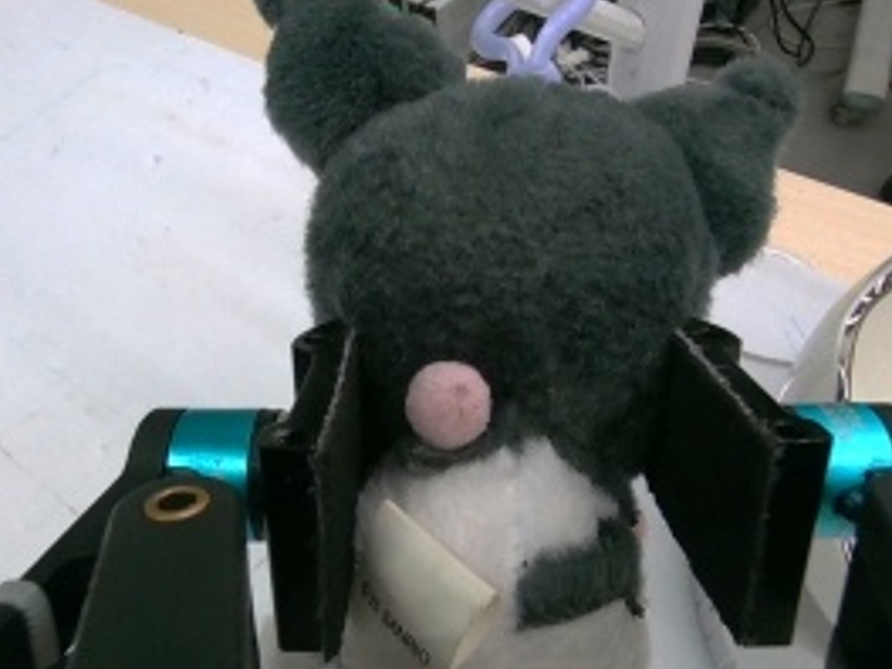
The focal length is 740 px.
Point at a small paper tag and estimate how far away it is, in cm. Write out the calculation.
Position in the image: (420, 606)
Edge pixels: (356, 585), (485, 634)
Apparent size = √((485 − 356)² + (634 − 585)²) = 138 px
True size ≈ 1.6 cm
Depth = focal length × true size / apparent size = 740 × 1.6 / 138 = 8.6 cm
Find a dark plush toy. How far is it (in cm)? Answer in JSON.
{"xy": [538, 211], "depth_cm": 8.5}
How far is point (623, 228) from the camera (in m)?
0.086
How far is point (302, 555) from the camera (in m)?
0.075
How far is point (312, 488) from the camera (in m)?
0.073
